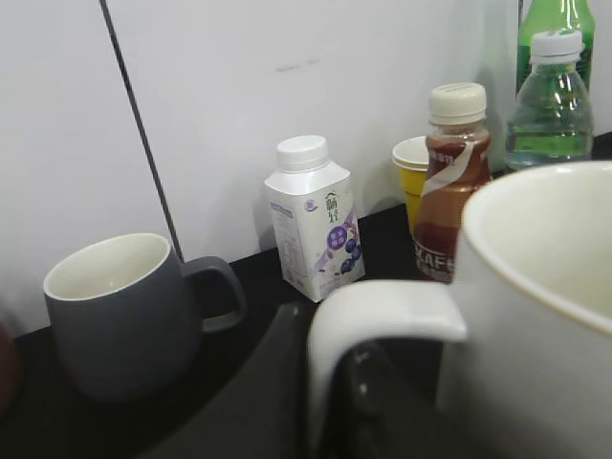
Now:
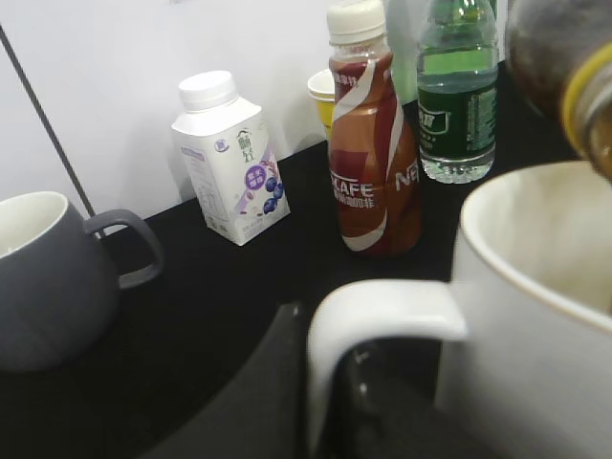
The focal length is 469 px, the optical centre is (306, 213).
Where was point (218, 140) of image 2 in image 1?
[308, 200]
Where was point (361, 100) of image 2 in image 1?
[456, 178]
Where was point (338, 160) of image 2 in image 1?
[424, 231]
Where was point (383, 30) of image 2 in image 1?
[484, 114]
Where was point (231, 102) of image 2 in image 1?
[323, 166]
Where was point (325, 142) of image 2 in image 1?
[403, 207]
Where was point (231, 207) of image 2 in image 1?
[312, 265]
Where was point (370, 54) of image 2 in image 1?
[469, 137]
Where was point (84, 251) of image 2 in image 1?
[179, 294]
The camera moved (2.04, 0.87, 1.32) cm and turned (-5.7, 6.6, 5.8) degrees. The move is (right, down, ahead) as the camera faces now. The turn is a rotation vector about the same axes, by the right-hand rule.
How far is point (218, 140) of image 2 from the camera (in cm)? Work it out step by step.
Match in image 1: (308, 200)
Lens distortion: small
Without the rotation = (308, 200) rotated by (5.7, -6.6, -5.8) degrees = (250, 155)
Disparity in x = 250 − 218 = 32 px
Pixels from centre = 250 − 306 = -56 px
Depth = (focal length × move right − pixels from centre × move ahead) / disparity = (469 × 2.04 − (-56) × 1.32) / 32 = (956.76 − (-73.92)) / 32 = 1030.68 / 32 = 32.2 cm
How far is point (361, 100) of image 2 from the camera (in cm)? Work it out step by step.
Match in image 1: (456, 178)
Lens distortion: small
Without the rotation = (456, 178) rotated by (5.7, -6.6, -5.8) degrees = (393, 120)
Disparity in x = 393 − 361 = 32 px
Pixels from centre = 393 − 306 = 87 px
Depth = (focal length × move right − pixels from centre × move ahead) / disparity = (469 × 2.04 − 87 × 1.32) / 32 = (956.76 − 114.84) / 32 = 841.92 / 32 = 26.3 cm
